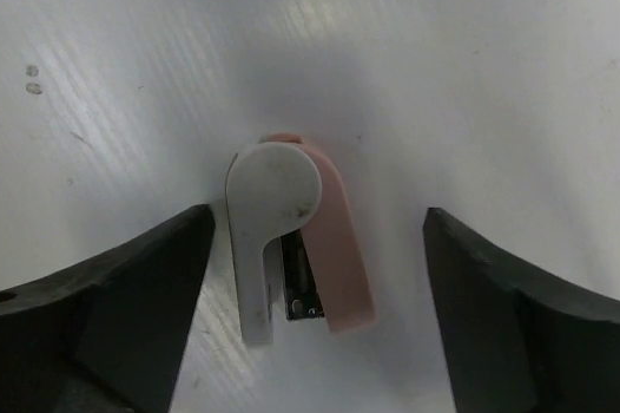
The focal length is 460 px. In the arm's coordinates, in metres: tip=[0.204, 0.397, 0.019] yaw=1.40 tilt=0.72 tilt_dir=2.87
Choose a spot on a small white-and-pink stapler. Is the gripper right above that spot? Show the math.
Small white-and-pink stapler: pixel (295, 249)
Going straight down, the gripper lands at: (315, 219)
Offset right in the picture ≈ -0.007 m
Offset up in the picture ≈ -0.003 m
Picture right, in the arm's axes = (cos(yaw), sin(yaw)) = (cos(1.40), sin(1.40)) = (0.170, 0.985)
Picture up, in the arm's axes = (-sin(yaw), cos(yaw)) = (-0.985, 0.170)
Move = offset right × picture right + offset up × picture up = -0.007 × (0.170, 0.985) + (-0.003) × (-0.985, 0.170) = (0.002, -0.007) m
Target = tip + move = (0.204, 0.397) + (0.002, -0.007) = (0.206, 0.390) m
Length of the move = √(0.002² + (-0.007)²) = 0.007 m
Lined up (within 0.02 m)? 0.007 < 0.02, so yes
